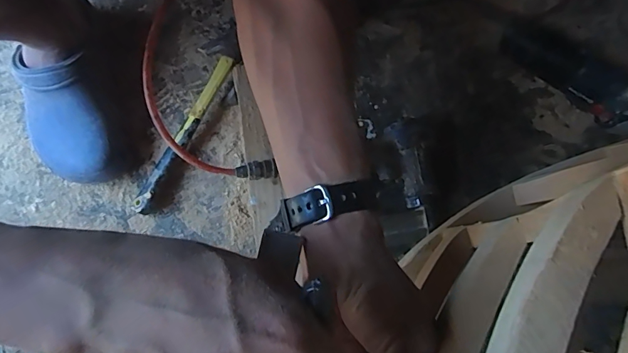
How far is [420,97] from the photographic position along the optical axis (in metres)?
0.59

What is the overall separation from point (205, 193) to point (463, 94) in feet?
1.26

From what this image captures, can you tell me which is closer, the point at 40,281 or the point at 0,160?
the point at 40,281

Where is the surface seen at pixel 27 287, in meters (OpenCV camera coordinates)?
(-0.123, 0.048, 0.178)

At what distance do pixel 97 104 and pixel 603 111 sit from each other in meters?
0.65

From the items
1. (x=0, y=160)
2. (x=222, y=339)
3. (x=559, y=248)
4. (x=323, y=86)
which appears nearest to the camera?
(x=222, y=339)

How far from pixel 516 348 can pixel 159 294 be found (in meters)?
0.15

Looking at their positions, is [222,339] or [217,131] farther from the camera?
[217,131]

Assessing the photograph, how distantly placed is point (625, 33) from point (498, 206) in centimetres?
43.2

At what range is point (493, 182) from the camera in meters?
0.57

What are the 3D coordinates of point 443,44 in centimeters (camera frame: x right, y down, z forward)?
(18.6, -19.0, 59.5)

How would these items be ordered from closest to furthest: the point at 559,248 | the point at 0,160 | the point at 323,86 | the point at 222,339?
the point at 222,339 < the point at 559,248 < the point at 323,86 < the point at 0,160

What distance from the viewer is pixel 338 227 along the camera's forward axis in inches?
10.30

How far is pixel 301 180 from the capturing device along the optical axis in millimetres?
275

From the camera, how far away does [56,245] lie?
0.19 m

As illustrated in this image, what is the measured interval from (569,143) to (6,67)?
78.4 centimetres

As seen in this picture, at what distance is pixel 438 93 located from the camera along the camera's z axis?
0.59 metres

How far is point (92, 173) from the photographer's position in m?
0.50

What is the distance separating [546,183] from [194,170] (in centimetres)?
41.0

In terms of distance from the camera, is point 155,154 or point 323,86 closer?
point 323,86

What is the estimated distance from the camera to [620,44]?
1.999 ft

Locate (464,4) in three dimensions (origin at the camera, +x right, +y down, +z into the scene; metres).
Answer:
(0.216, -0.247, 0.596)

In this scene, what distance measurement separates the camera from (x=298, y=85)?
0.920ft
